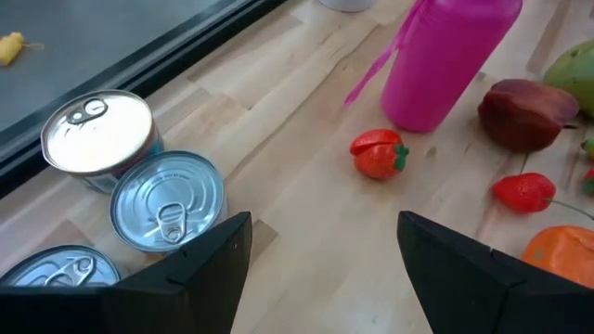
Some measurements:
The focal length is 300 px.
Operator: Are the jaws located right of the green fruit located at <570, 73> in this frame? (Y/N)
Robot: N
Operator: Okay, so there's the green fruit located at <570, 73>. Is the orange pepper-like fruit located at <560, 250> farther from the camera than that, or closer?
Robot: closer
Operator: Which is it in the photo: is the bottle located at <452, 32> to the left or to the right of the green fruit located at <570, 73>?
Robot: left
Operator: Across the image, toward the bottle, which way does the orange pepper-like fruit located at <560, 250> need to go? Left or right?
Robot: left
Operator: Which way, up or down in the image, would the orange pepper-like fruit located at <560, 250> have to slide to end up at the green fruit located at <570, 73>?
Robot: up
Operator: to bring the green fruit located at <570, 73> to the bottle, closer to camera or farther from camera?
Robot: closer
